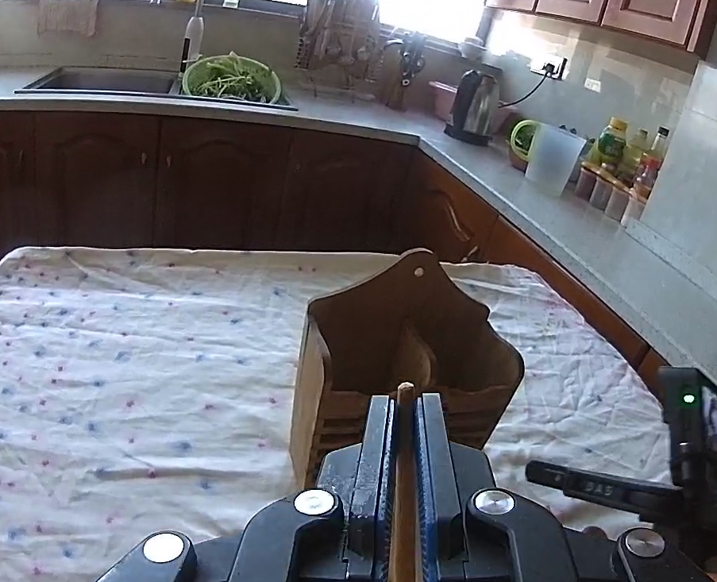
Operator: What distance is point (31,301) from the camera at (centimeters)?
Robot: Roughly 45.0 cm
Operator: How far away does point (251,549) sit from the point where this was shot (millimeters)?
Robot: Roughly 66 mm
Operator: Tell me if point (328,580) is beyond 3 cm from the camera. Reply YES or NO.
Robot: YES
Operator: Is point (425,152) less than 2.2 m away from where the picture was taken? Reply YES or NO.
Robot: YES
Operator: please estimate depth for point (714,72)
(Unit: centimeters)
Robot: Roughly 76.1 cm
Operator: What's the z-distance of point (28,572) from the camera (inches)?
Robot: Roughly 8.9 in
